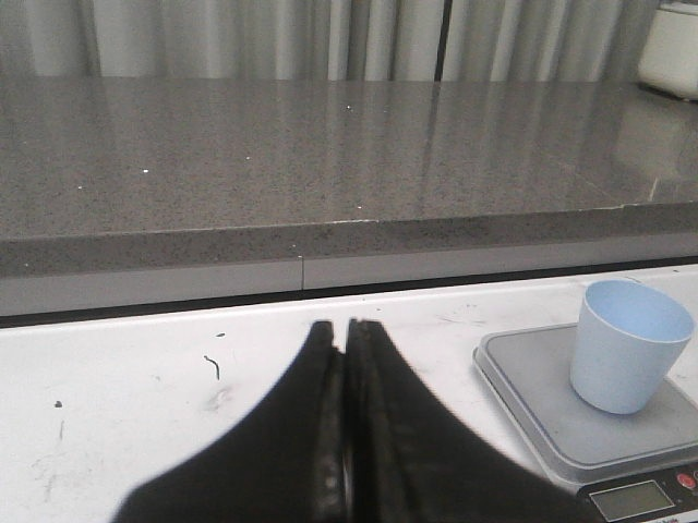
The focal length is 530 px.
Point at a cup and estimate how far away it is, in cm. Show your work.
Position in the image: (604, 373)
Endpoints: (593, 404), (650, 289)
Size in the image = √((650 - 593)² + (404 - 289)²) = 128 px
Real size ≈ 9.9 cm
Depth = focal length × real size / size in the image = 530 × 9.9 / 128 = 41.0 cm
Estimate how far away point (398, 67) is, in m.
1.150
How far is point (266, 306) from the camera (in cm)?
56.9
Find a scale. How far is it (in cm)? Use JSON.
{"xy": [628, 465], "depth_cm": 38.2}
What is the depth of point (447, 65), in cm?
115.4
